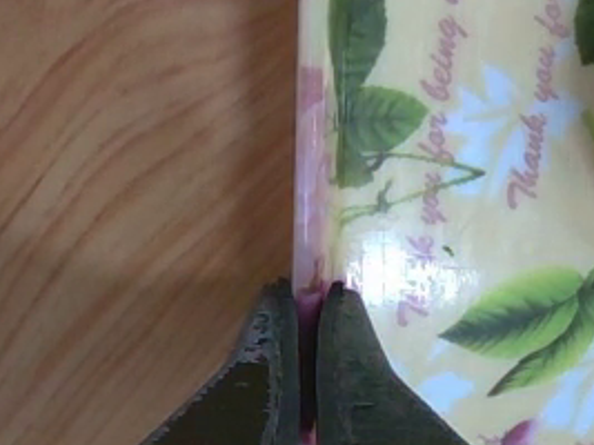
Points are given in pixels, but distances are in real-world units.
Let me check the distance from point x=550, y=359 to point x=592, y=272. No need to be exact.
=> 17mm
Distance from camera: which is greater, point x=550, y=359 or point x=361, y=74?
=> point x=550, y=359
Please report the distance between the lens and point x=234, y=288. No need to be exact.
=> 150mm
hey which is further back, point x=390, y=36 or point x=592, y=272
=> point x=592, y=272
